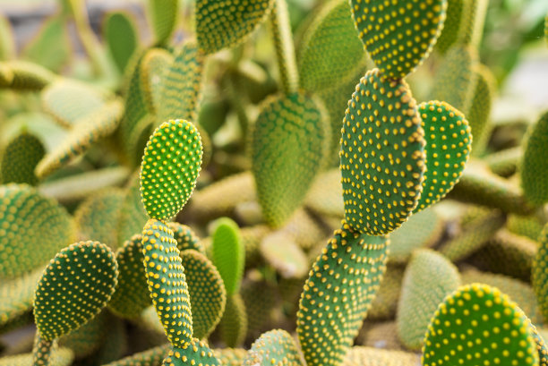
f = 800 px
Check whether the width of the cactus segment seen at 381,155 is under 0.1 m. Yes
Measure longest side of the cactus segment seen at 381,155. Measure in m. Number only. 0.108
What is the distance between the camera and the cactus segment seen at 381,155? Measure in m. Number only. 0.527
